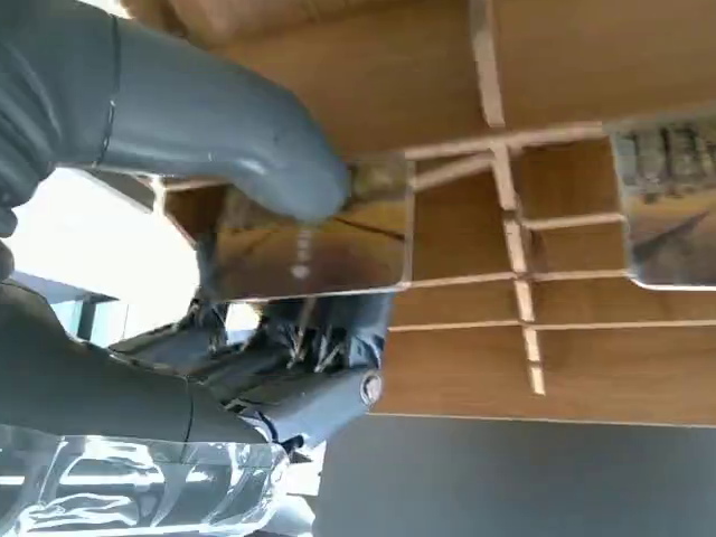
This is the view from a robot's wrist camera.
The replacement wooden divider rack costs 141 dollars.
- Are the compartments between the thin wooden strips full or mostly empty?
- Mostly empty
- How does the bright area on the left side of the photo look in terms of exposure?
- Overexposed, washed out white
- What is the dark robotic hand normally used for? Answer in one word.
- Grasping
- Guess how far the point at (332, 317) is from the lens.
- 5.5 inches
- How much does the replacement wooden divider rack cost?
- The replacement wooden divider rack costs 141 dollars.
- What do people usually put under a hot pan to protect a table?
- A trivet or heat mat
